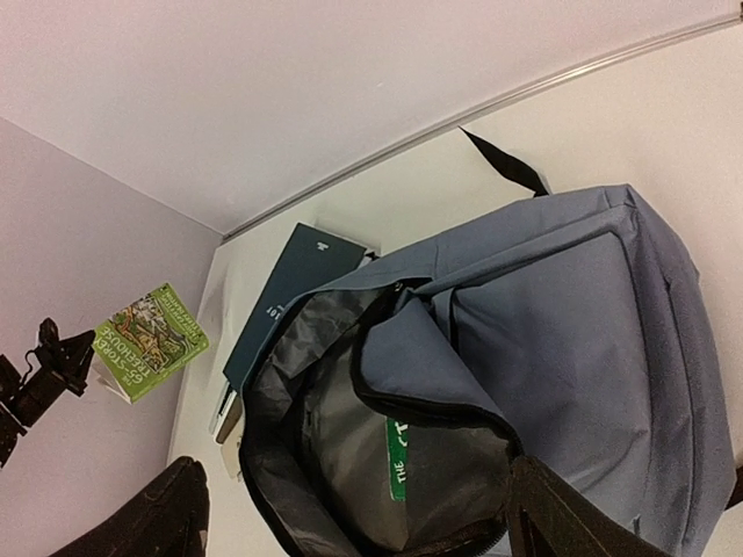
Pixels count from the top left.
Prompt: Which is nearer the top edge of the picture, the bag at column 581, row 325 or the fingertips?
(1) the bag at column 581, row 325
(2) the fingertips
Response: 1

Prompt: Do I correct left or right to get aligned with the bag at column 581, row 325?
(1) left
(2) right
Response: 2

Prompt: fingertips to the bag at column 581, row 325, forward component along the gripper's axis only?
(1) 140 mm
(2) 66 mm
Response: 1

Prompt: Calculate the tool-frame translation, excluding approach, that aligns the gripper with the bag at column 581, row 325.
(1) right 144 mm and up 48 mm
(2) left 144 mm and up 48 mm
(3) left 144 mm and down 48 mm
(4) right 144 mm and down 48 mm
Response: 4

